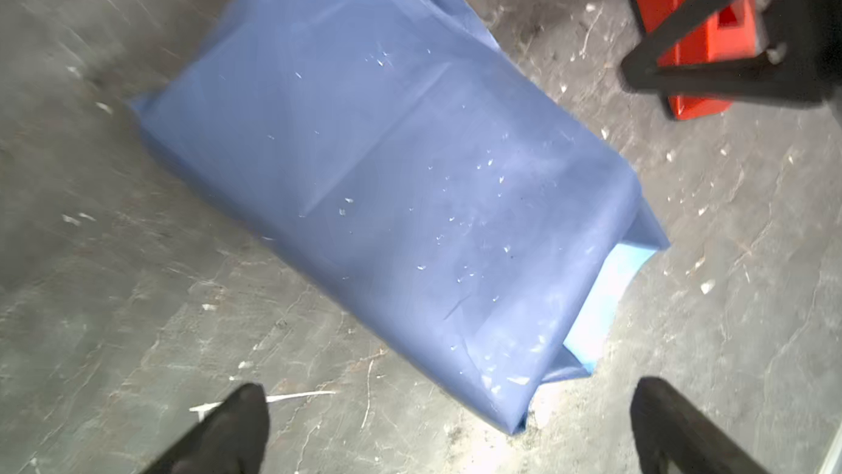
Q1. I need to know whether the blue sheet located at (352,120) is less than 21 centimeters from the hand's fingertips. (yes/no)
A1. Yes.

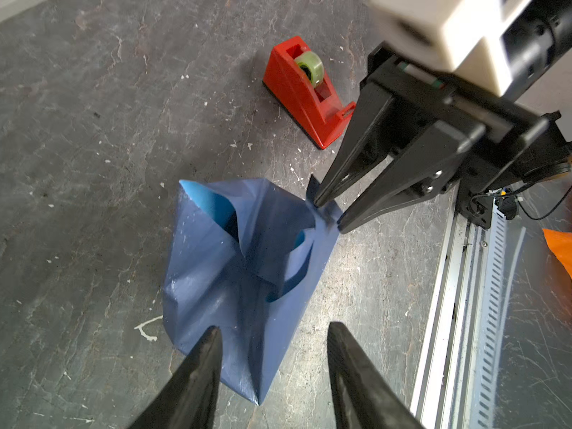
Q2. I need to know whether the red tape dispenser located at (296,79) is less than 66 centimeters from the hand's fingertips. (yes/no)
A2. Yes.

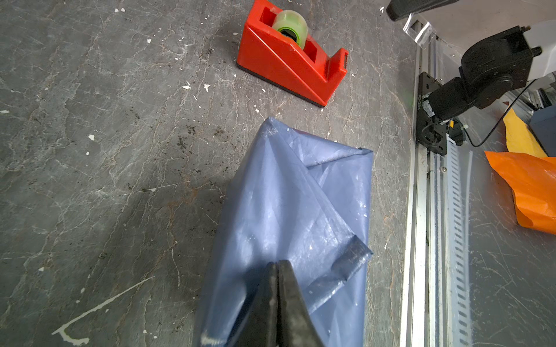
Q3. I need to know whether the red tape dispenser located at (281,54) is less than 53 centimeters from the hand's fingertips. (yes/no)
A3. Yes.

